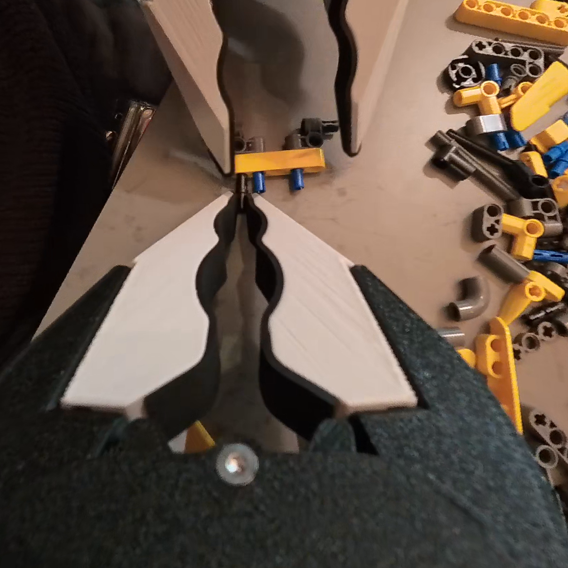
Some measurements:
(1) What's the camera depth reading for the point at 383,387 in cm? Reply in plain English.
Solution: It's roughly 7 cm from the lens.
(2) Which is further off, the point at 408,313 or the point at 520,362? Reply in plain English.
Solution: The point at 520,362 is farther.
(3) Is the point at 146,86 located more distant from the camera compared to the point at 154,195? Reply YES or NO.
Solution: YES
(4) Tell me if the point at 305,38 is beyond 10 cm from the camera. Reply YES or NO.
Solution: YES
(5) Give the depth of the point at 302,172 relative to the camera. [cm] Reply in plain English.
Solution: That's 15 cm.
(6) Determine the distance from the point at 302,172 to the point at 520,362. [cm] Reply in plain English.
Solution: About 11 cm apart.
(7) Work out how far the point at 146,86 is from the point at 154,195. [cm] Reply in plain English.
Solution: Somewhere around 17 cm.
